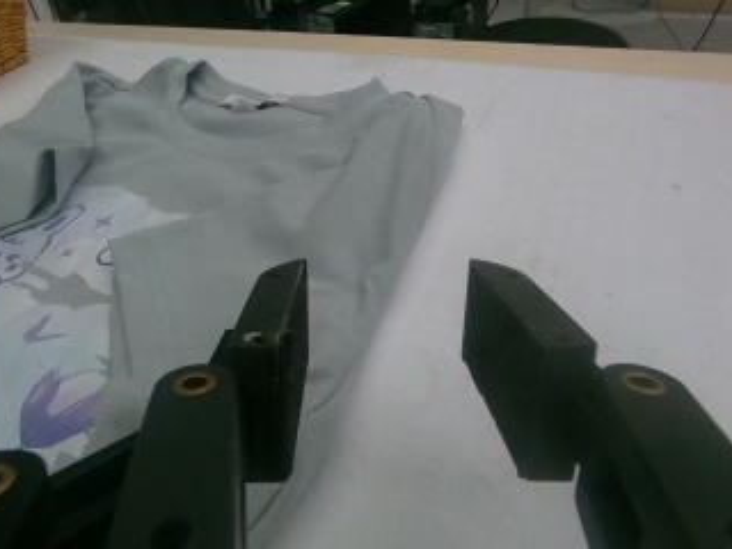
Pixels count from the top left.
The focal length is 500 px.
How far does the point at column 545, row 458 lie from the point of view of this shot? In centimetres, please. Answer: approximately 7.9 centimetres
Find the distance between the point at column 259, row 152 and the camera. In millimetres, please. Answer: approximately 295 millimetres
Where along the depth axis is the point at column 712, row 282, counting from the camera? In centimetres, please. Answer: approximately 18.9 centimetres
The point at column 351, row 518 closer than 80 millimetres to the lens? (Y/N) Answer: N
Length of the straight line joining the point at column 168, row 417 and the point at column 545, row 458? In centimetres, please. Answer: approximately 5.7 centimetres
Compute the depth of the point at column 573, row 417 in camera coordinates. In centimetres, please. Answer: approximately 7.6 centimetres
